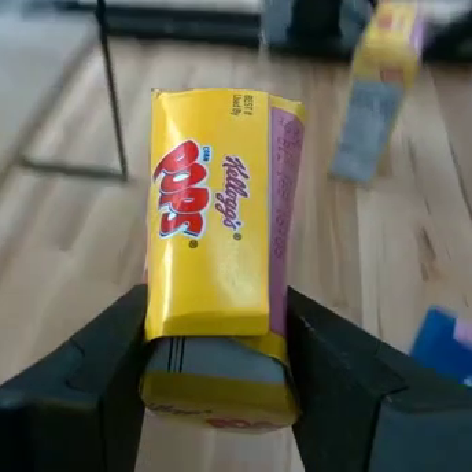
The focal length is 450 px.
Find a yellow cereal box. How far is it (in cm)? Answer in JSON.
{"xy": [211, 232], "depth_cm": 9.0}
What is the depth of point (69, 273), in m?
0.343
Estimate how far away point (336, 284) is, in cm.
32.8
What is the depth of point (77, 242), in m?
0.363
